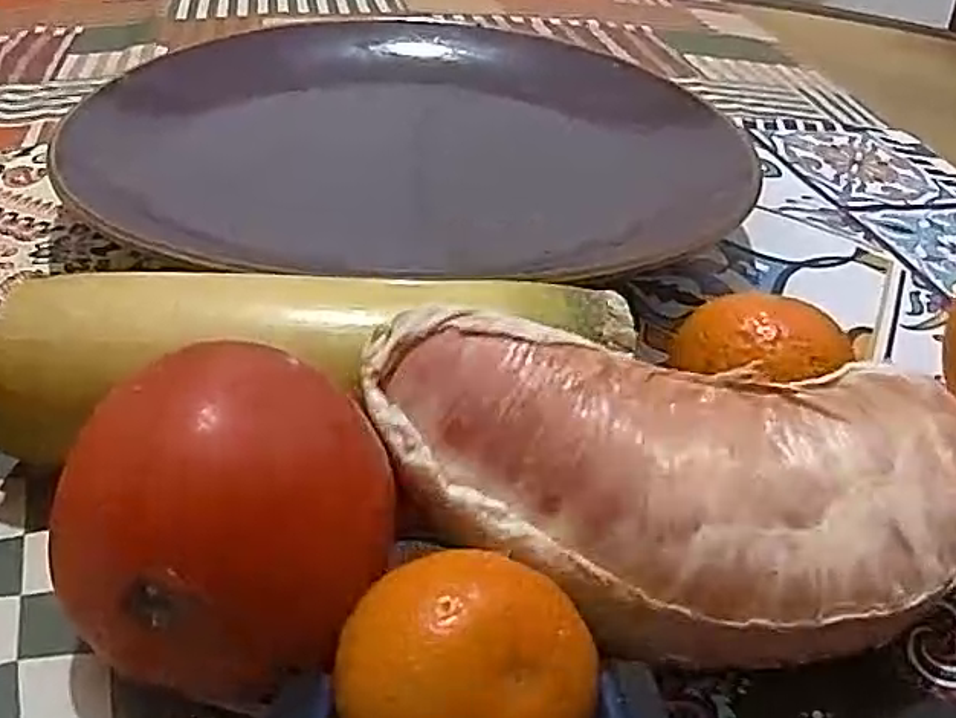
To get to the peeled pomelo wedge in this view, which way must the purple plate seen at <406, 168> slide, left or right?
right
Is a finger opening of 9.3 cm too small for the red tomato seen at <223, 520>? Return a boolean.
false
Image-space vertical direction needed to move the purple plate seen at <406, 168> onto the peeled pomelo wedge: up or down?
down
